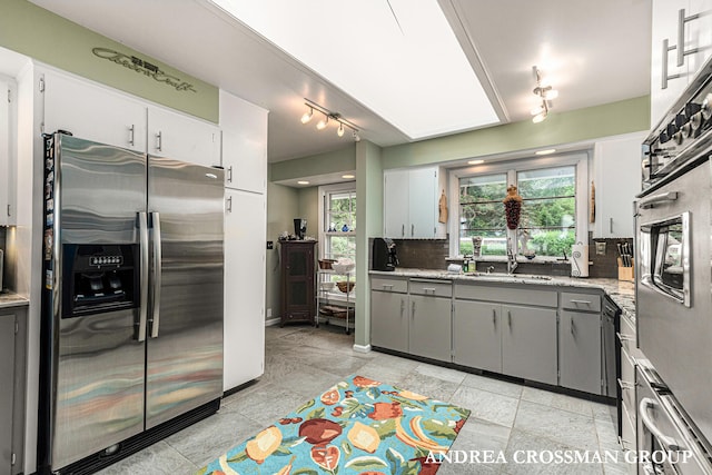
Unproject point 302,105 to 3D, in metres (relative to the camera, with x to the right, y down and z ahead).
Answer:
(-0.50, -1.23, 2.99)

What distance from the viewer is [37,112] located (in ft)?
5.80

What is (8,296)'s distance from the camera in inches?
71.6

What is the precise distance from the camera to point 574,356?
276 centimetres

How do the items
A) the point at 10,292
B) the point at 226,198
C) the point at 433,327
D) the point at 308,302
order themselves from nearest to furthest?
the point at 10,292 < the point at 226,198 < the point at 433,327 < the point at 308,302

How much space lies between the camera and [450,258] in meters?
4.05

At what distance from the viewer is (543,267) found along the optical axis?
3.48 metres

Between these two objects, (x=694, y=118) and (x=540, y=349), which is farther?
(x=540, y=349)

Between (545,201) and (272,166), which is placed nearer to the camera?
(545,201)

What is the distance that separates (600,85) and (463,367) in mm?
2831

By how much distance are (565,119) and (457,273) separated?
1.86m

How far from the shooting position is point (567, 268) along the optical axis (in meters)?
3.35

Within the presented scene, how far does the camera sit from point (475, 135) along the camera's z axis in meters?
3.59

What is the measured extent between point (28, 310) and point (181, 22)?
5.98 ft

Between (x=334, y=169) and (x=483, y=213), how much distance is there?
203 centimetres

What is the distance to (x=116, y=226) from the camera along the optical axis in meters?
1.91

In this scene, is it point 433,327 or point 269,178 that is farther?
point 269,178

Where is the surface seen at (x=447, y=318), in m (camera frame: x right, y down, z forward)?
(0.98, 0.87, 3.43)

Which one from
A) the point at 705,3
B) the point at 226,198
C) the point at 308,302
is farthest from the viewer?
the point at 308,302

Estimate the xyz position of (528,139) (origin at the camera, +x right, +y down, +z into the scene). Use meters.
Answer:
(1.78, -1.00, 3.30)

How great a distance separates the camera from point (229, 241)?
2.73m

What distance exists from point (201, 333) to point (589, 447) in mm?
2723

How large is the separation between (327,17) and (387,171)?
7.26 feet
